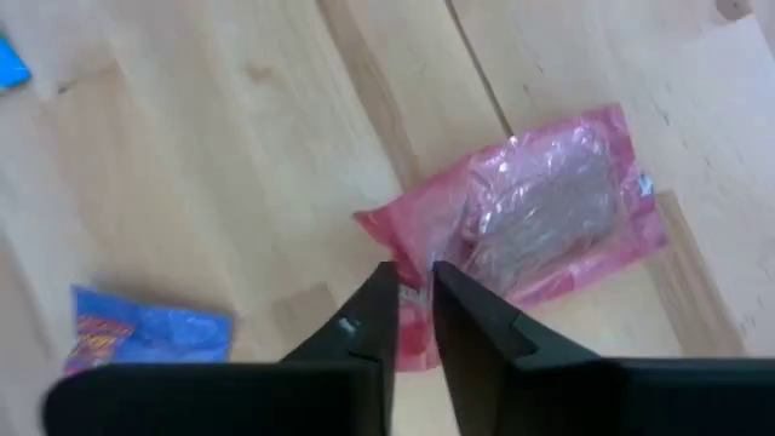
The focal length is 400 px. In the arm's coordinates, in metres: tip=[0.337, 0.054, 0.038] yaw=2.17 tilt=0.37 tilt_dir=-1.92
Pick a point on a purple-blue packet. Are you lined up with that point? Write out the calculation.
Purple-blue packet: at (130, 332)
Spot straight below the gripper: (439, 258)
Error right in the picture ≈ -0.125 m
Error up in the picture ≈ -0.033 m
Picture right, in the arm's axes = (cos(yaw), sin(yaw)) = (cos(2.17), sin(2.17)) = (-0.564, 0.826)
Picture up, in the arm's axes = (-sin(yaw), cos(yaw)) = (-0.826, -0.564)
Move = error right × picture right + error up × picture up = -0.125 × (-0.564, 0.826) + (-0.033) × (-0.826, -0.564) = (0.098, -0.085) m
Target = tip + move = (0.337, 0.054) + (0.098, -0.085) = (0.435, -0.031) m
Distance to move = √(0.098² + (-0.085)²) = 0.130 m
Lined up (within 0.02 m)? 0.130 ≥ 0.02, so no
